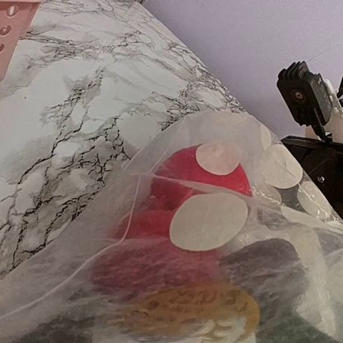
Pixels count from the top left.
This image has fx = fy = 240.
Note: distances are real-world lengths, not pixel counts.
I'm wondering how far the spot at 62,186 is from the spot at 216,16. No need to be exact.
About 59 centimeters.
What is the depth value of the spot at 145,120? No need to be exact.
About 26 centimeters.
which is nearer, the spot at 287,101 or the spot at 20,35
The spot at 20,35.
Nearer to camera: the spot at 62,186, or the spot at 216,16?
The spot at 62,186.
